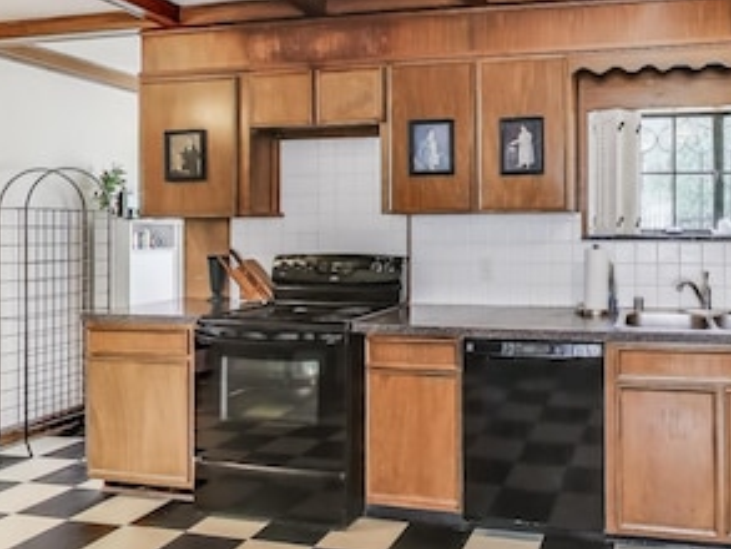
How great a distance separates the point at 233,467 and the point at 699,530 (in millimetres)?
2054

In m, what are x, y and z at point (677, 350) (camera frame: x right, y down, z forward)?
(1.25, 0.30, 2.69)

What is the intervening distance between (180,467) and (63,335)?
6.80 feet

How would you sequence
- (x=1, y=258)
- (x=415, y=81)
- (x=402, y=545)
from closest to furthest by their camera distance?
(x=402, y=545)
(x=415, y=81)
(x=1, y=258)

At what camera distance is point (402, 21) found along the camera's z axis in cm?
360

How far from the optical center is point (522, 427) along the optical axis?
2.97 meters

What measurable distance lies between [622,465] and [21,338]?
3.91 meters

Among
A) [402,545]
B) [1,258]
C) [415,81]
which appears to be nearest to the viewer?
[402,545]

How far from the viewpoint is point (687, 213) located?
329cm

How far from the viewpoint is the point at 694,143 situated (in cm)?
326

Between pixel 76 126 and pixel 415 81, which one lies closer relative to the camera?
pixel 415 81

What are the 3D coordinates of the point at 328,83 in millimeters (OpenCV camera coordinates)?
(-165, -988, 3762)

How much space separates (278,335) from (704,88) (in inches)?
91.8

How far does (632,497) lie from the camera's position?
2.79 metres

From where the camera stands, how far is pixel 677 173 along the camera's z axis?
3.30 metres

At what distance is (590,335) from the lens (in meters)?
2.82

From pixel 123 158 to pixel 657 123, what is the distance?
4.03m

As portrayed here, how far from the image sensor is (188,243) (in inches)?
171

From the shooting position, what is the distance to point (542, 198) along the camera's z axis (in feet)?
11.1

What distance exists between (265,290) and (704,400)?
7.61ft

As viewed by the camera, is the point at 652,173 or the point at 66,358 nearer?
the point at 652,173

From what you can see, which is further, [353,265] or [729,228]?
[353,265]

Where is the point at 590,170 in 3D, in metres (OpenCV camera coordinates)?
(1.14, -0.52, 3.44)
